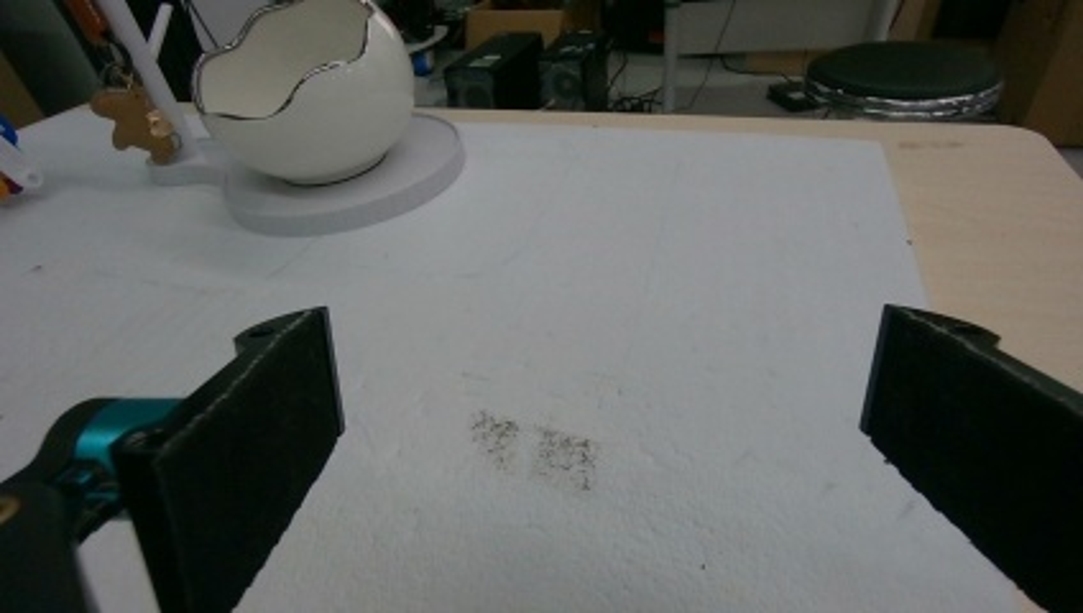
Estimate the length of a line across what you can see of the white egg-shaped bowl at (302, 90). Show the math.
True size ≈ 13.1 cm
Edge pixels: (195, 91), (412, 91)
Apparent size = 412 - 195 = 217 px
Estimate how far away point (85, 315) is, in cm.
29.6
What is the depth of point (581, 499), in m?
0.19
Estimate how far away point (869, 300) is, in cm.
24.9
